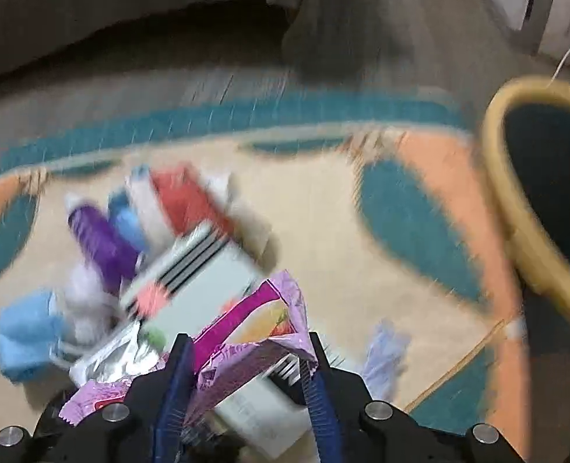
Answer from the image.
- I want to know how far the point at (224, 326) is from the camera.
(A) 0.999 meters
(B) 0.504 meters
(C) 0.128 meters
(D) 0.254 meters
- (C) 0.128 meters
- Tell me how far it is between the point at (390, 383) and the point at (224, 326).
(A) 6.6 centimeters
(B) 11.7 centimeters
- (B) 11.7 centimeters
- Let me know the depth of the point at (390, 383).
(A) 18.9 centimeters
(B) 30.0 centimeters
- (A) 18.9 centimeters
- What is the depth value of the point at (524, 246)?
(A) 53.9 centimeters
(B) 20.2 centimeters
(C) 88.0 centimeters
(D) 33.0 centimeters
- (B) 20.2 centimeters
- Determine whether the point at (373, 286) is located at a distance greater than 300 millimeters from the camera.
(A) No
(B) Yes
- (A) No
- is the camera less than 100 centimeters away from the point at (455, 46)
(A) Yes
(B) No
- (A) Yes
